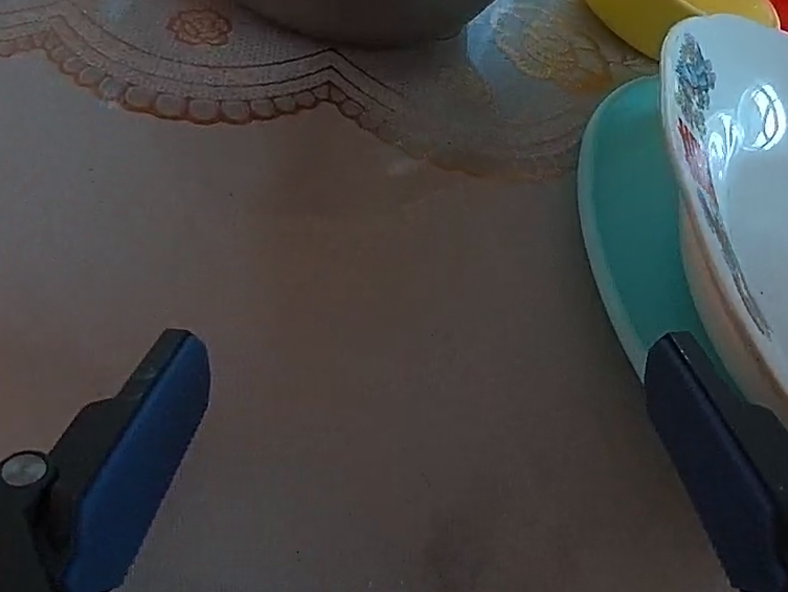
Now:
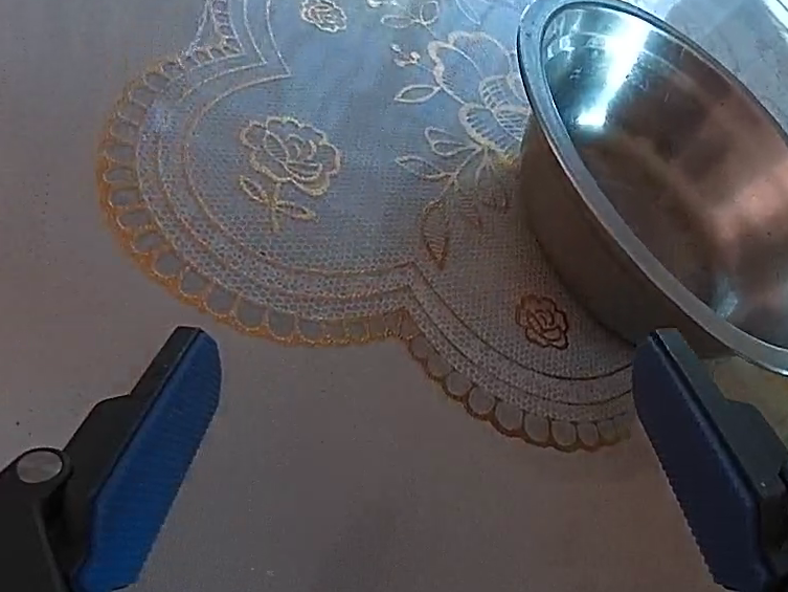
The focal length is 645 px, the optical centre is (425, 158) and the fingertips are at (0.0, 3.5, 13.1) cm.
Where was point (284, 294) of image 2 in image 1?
out of view
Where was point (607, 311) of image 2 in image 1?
[278, 11]
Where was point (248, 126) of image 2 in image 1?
out of view
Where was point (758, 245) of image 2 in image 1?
out of view
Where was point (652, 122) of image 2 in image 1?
out of view
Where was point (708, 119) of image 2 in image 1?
out of view
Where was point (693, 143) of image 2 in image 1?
out of view
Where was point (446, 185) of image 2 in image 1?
out of view
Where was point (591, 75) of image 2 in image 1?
out of view
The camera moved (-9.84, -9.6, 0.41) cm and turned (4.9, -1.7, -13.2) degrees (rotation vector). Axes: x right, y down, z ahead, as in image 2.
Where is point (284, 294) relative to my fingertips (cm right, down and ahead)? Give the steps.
Match in image 1: out of view, so can't triangulate
Depth by eye ≈ 16.8 cm
Right of the camera ≈ -3.8 cm
Down from the camera ≈ 3.7 cm
From the fingertips = (right, down, depth) - fingertips = (-3.8, 3.7, 16.8) - (0.0, 3.5, 13.1) = (-3.8, 0.2, 3.7) cm
Between the fingers? no
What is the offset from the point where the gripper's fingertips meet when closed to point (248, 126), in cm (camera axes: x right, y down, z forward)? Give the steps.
Match in image 1: out of view, so can't triangulate
Depth by eye ≈ 20.0 cm
Right of the camera = (x - centre x) * depth / focal length = (248 - 425) * 20.0 / 645 = -5.5 cm
Down from the camera = (y - centre y) * depth / focal length = (126 - 158) * 20.0 / 645 = -1.0 cm
From the fingertips = (right, down, depth) - fingertips = (-5.5, -1.0, 20.0) - (0.0, 3.5, 13.1) = (-5.5, -4.5, 6.9) cm
Between the fingers? no
